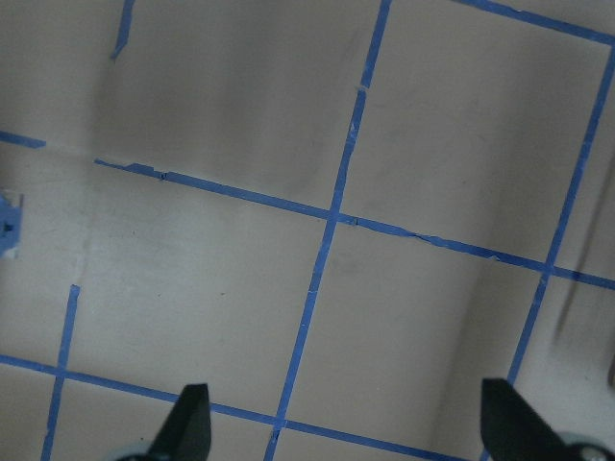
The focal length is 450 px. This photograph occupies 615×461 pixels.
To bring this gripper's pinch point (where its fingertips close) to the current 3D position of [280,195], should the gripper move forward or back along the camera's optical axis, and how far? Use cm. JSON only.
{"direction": "forward", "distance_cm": 30.4}

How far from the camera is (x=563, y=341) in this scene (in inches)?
19.28

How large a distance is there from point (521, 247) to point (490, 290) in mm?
56

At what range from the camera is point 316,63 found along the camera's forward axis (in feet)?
1.465

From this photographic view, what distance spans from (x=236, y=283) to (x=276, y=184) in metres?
0.114

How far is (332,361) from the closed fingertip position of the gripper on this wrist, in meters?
0.341

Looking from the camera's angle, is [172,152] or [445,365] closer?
[172,152]

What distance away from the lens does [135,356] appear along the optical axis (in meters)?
0.487

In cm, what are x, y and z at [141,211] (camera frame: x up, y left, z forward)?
(2.0, 17.4, 46.5)

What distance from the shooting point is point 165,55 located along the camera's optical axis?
444 mm

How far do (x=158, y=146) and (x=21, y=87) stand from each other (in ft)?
0.482

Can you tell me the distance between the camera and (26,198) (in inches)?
18.16

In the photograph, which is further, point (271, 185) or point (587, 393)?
point (587, 393)

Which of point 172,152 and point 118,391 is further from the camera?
point 118,391

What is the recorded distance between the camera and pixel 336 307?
482mm

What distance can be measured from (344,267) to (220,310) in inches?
5.55

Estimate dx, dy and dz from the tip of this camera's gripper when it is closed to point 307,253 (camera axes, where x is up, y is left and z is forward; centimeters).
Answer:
(3.4, 1.3, 31.3)

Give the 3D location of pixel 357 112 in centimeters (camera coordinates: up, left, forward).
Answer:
(12.0, -4.9, 45.3)

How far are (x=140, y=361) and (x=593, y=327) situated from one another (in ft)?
1.629

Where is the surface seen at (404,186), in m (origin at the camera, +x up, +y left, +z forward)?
(0.046, -0.098, 0.464)

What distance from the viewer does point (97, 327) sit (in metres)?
0.482

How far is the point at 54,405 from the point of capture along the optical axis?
0.494 m

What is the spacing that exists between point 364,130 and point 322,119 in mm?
44

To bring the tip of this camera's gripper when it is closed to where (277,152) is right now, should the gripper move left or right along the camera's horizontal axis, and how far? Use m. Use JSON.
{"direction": "left", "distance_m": 0.045}

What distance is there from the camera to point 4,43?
0.440 m
